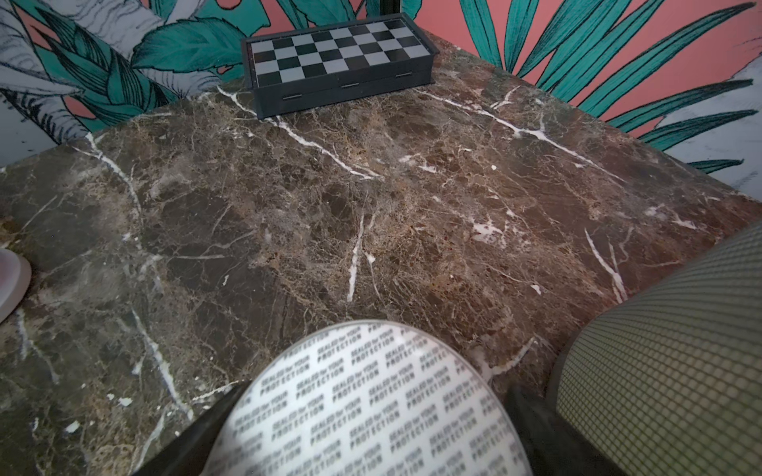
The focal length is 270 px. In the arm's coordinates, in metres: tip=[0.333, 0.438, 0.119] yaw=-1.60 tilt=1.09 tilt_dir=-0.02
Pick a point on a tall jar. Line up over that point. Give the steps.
Tall jar: at (363, 404)
Spot straight below the gripper: (379, 396)
Error right in the picture ≈ -0.005 m
Error up in the picture ≈ -0.004 m
Picture right, in the arm's axes = (cos(yaw), sin(yaw)) = (cos(-1.60), sin(-1.60)) = (-0.029, -1.000)
Picture up, in the arm's axes = (-sin(yaw), cos(yaw)) = (1.000, -0.029)
Move = error right * picture right + error up * picture up = -0.005 * (-0.029, -1.000) + (-0.004) * (1.000, -0.029) = (-0.004, 0.005) m
Target = tip + move = (0.333, 0.438) + (-0.004, 0.005) = (0.329, 0.443) m
Length of the move = sqrt((-0.004)^2 + 0.005^2) = 0.006 m
Lined up to begin with (within 0.02 m)? 0.006 < 0.02, so yes
